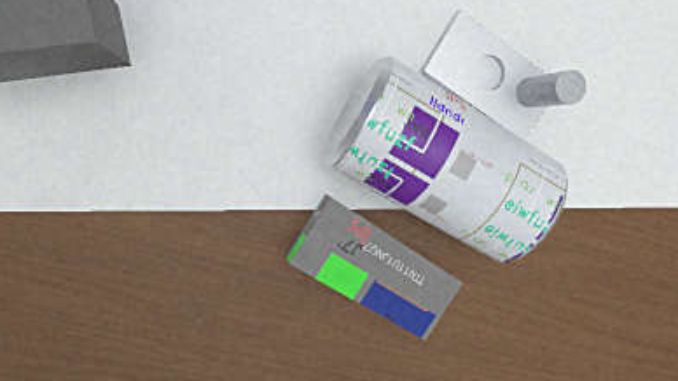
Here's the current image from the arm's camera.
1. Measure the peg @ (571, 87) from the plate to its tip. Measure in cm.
4.7 cm.
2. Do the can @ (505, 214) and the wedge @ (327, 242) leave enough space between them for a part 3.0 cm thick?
No.
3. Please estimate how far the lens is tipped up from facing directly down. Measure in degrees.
11°.
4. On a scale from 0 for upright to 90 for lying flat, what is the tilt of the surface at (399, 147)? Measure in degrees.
74°.
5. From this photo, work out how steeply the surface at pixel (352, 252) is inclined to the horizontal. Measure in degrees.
12°.
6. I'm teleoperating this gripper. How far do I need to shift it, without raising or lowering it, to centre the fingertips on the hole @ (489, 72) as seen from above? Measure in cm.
16.9 cm.
